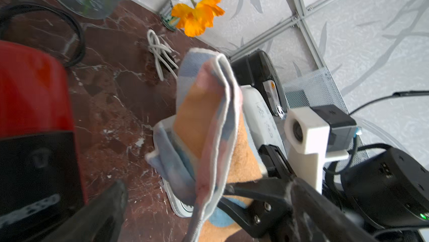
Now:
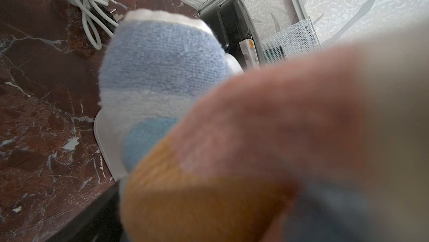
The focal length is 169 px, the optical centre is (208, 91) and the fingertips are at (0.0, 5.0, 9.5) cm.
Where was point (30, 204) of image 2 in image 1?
[115, 175]
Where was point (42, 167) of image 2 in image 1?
[123, 153]
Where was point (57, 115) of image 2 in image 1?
[134, 121]
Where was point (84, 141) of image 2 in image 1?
[147, 142]
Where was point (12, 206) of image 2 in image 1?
[107, 173]
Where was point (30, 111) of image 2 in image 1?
[122, 115]
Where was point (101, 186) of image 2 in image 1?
[153, 179]
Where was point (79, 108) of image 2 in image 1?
[146, 118]
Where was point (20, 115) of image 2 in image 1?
[117, 116]
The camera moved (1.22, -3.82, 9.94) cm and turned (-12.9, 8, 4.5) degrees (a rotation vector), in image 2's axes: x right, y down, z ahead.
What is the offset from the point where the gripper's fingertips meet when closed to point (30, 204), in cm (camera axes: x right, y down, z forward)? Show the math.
Same point in image 1: (115, 175)
Lens distortion: small
Without the rotation = (115, 175) rotated by (12.9, -8, -4.5) degrees = (97, 144)
Parallax in x = 97 - 30 = 67 px
Pixels from centre = 97 - 208 = -111 px
Depth = (focal length * move right - pixels from centre * move ahead) / parallax = (169 * 1.22 - (-111) * 9.94) / 67 = (206.18 - (-1103.34)) / 67 = 1309.52 / 67 = 19.5 cm
Right of the camera: about -20.6 cm
Down from the camera: about 12.2 cm
From the fingertips = (right, down, depth) - fingertips = (-20.6, 12.2, 19.5) - (0.0, 5.0, 9.5) = (-20.6, 7.2, 10.0) cm
Is that point where the fingertips would close? no
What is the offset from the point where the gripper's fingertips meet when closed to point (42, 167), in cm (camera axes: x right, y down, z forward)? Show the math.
Same point in image 1: (123, 153)
Lens distortion: small
Without the rotation = (123, 153) rotated by (12.9, -8, -4.5) degrees = (101, 123)
Parallax in x = 101 - 42 = 59 px
Pixels from centre = 101 - 208 = -107 px
Depth = (focal length * move right - pixels from centre * move ahead) / parallax = (169 * 1.22 - (-107) * 9.94) / 59 = (206.18 - (-1063.58)) / 59 = 1269.76 / 59 = 21.5 cm
Right of the camera: about -21.1 cm
Down from the camera: about 9.0 cm
From the fingertips = (right, down, depth) - fingertips = (-21.1, 9.0, 21.5) - (0.0, 5.0, 9.5) = (-21.1, 4.0, 12.0) cm
Is that point where the fingertips would close? no
